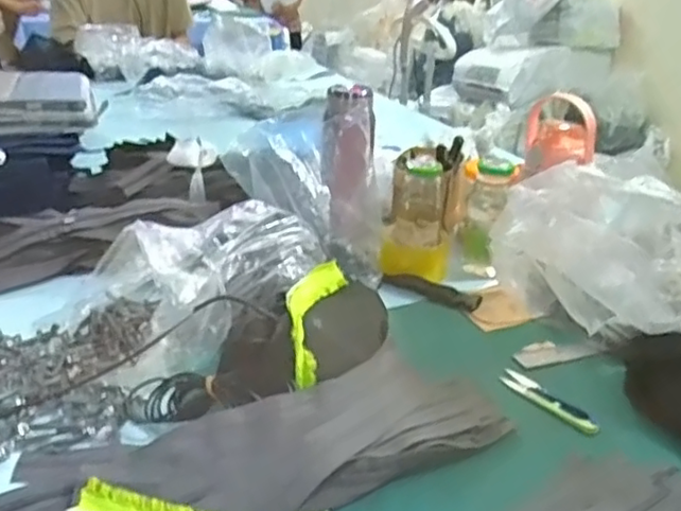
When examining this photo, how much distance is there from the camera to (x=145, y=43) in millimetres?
1840

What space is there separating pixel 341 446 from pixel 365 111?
20.68 inches

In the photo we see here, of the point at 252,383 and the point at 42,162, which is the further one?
the point at 42,162

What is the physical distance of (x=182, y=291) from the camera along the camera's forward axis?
697mm

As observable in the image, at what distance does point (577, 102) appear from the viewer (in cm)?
91.7

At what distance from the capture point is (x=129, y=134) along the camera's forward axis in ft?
5.280

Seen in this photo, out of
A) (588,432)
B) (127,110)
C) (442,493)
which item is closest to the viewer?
(442,493)

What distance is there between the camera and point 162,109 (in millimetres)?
1650

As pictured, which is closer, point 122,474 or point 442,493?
point 122,474

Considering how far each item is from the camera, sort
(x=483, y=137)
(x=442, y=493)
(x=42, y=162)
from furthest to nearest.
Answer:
(x=483, y=137) > (x=42, y=162) > (x=442, y=493)

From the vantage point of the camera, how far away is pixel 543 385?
72.4 cm

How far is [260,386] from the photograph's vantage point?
626 mm

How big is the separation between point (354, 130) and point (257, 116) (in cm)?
81.2

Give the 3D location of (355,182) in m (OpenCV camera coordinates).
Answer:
(0.022, -0.102, 0.947)

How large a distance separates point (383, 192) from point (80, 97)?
0.664 metres

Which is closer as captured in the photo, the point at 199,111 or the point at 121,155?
the point at 121,155

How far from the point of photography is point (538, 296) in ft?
2.775

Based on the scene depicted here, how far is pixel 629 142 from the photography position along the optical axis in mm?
2405

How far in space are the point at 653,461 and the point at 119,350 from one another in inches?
21.67

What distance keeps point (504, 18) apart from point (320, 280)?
2253 mm

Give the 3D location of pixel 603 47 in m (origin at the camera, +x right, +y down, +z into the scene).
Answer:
(0.974, -0.774, 2.511)

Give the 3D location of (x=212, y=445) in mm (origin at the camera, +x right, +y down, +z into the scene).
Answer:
(-106, 157, 559)

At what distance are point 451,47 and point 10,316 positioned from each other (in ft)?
6.707
